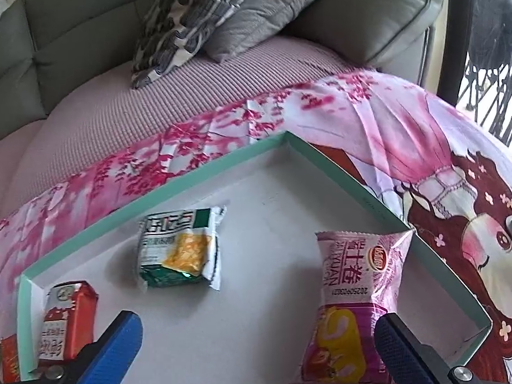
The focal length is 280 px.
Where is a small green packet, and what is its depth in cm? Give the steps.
Position in the image: (178, 244)
Endpoints: (179, 284), (182, 210)
Size in the image = sqrt((182 - 179)^2 + (284 - 210)^2) = 74 px
True size ≈ 5.2 cm
Distance = focal length * true size / size in the image = 280 * 5.2 / 74 = 19.7 cm
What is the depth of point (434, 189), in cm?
20.9
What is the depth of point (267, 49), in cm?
44.5
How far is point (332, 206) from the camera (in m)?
0.210
